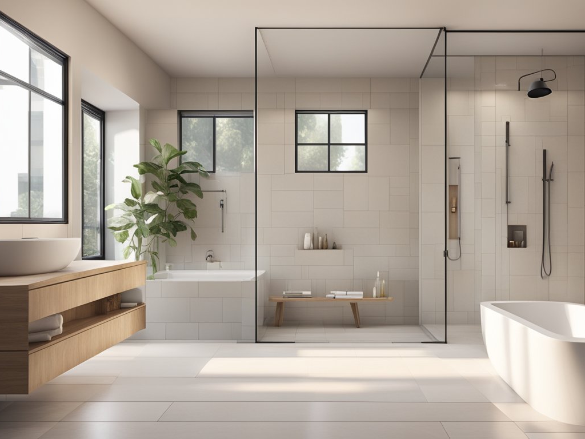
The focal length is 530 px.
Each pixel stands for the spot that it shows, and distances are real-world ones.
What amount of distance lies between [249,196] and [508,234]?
10.3 ft

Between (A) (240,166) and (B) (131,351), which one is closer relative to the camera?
(B) (131,351)

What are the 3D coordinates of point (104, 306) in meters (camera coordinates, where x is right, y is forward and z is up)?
(-1.43, 4.15, -0.66)

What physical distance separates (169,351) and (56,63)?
2.61m

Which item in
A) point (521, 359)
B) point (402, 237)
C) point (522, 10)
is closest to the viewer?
point (521, 359)

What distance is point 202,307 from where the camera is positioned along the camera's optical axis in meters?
5.37

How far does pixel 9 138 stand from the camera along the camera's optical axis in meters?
3.81

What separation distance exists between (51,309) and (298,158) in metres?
3.13

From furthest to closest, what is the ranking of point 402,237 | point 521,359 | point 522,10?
point 402,237
point 522,10
point 521,359

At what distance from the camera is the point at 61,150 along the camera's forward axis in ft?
14.4

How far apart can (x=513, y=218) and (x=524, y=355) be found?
1844 mm

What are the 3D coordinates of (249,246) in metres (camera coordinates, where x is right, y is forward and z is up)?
(-0.52, 6.57, -0.33)

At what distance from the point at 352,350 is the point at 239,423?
2.03 m

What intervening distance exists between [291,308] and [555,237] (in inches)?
104

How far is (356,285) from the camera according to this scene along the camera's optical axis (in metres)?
5.67

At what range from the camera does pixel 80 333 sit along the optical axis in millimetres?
3347

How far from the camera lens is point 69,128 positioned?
4.45 meters

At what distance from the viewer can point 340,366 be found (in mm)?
4266

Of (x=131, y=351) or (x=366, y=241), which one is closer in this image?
(x=131, y=351)

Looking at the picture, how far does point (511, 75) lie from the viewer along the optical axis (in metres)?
4.77

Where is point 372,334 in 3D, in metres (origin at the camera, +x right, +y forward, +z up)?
(0.82, 5.43, -1.18)

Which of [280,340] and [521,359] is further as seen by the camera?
[280,340]

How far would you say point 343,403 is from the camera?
11.0 feet
